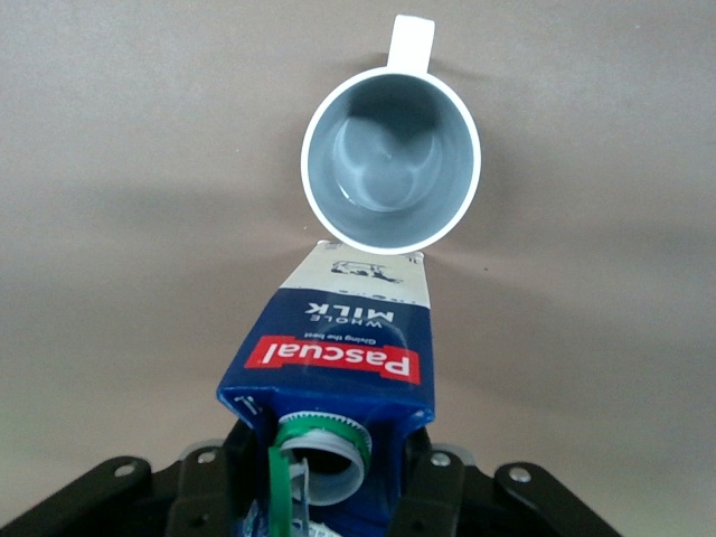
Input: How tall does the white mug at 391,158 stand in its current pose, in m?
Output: 0.096 m
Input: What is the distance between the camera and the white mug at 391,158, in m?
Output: 0.280 m
